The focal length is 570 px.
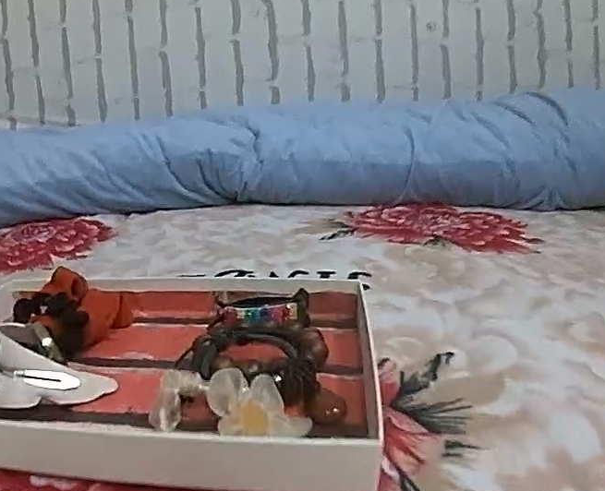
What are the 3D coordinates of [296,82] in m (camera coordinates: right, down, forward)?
(-0.011, -0.377, 1.275)

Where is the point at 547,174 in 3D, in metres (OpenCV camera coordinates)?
(0.396, -0.128, 0.867)

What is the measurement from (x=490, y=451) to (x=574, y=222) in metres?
0.639

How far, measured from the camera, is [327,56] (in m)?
1.259

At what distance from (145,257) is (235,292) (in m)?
0.213

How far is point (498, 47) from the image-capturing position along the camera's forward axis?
4.119ft

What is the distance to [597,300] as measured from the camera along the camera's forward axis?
1.647 feet

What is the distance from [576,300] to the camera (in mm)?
503

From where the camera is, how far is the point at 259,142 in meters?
0.909

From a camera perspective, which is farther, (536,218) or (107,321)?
(536,218)

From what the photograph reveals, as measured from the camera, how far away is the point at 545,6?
48.23 inches

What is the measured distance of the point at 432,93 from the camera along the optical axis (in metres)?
1.287

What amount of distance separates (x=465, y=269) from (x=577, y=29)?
3.396 ft

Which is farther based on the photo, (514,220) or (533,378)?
(514,220)

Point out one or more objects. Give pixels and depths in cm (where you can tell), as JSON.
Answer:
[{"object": "translucent flower", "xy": [260, 411], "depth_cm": 29.6}, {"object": "jewelry", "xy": [264, 355]}]

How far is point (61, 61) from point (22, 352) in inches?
43.96

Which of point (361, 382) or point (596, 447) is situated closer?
point (596, 447)

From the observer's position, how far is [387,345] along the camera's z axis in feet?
1.425
